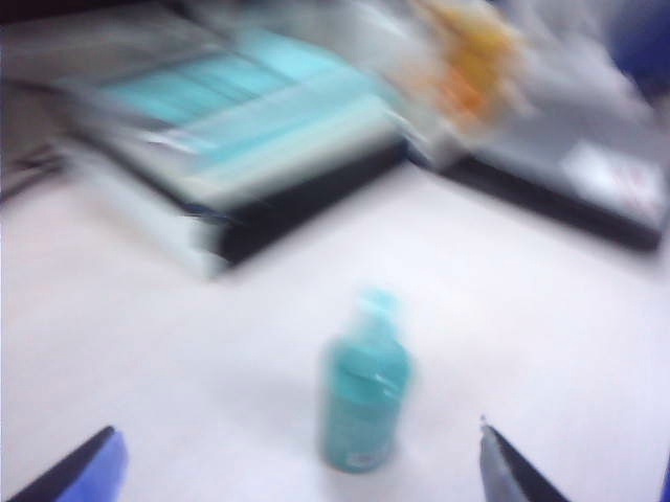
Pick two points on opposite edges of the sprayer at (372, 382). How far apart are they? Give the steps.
Actual size: about 4.0 cm
Endpoints: (326, 376), (407, 387)
Size in the image = sqrt((407 - 326)^2 + (387 - 376)^2) = 82 px
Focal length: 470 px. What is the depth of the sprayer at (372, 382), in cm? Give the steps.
Depth = focal length * actual size / size in the image = 470 * 4.0 / 82 = 22.9 cm
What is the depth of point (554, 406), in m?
0.314
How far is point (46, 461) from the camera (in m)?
0.260
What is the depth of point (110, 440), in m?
0.093
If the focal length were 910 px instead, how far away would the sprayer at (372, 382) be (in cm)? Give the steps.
Depth = focal length * actual size / size in the image = 910 * 4.0 / 82 = 44.4 cm
